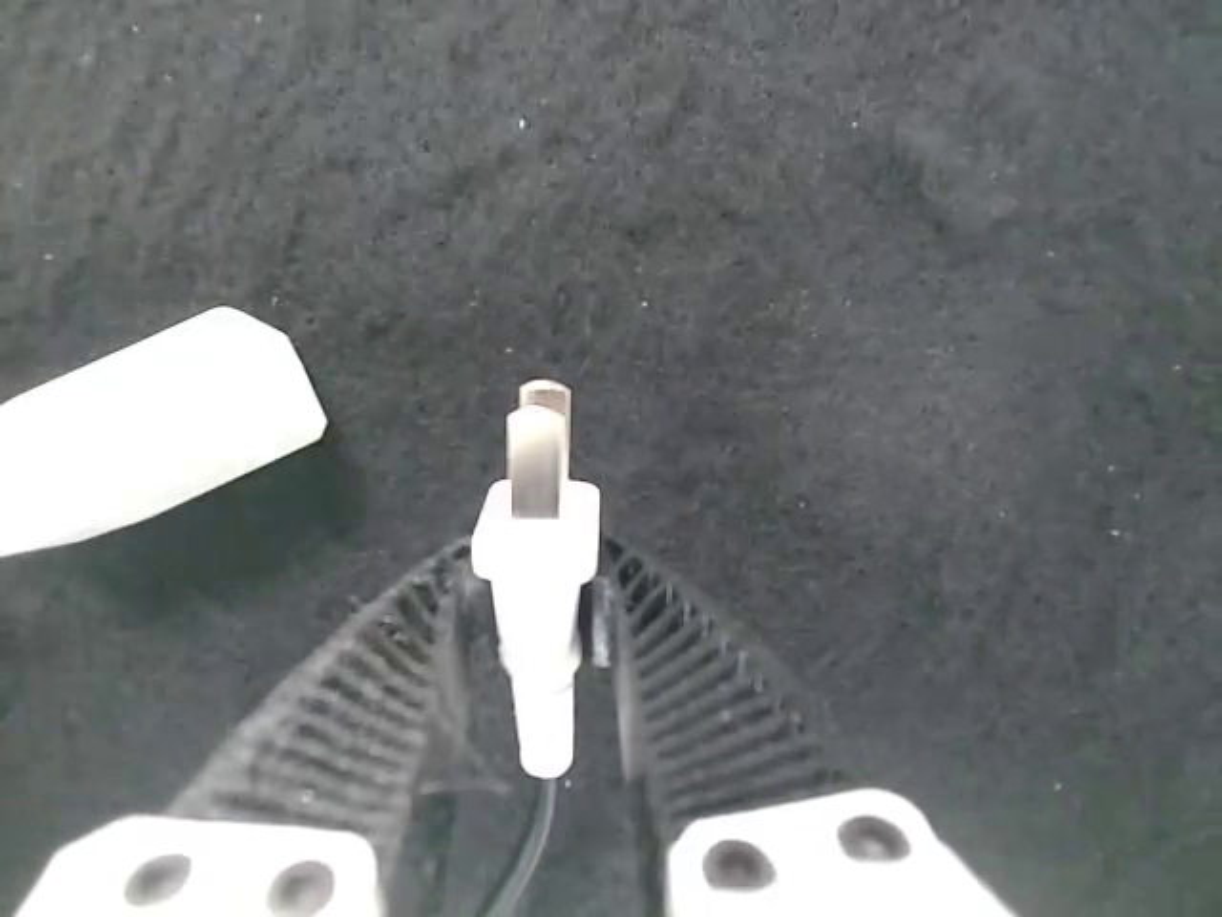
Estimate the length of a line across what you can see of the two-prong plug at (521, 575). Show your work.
True size: about 1.5 cm
Endpoints: (474, 570), (584, 584)
Size in pixels = sqrt((584 - 474)^2 + (584 - 570)^2) = 111 px
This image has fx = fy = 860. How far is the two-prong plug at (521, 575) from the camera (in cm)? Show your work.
Depth = focal length * true size / size in pixels = 860 * 1.5 / 111 = 11.6 cm
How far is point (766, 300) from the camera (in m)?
0.15
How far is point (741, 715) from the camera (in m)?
0.09
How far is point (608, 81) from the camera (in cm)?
15.3
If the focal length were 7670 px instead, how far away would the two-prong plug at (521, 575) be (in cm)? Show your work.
Depth = focal length * true size / size in pixels = 7670 * 1.5 / 111 = 103.6 cm
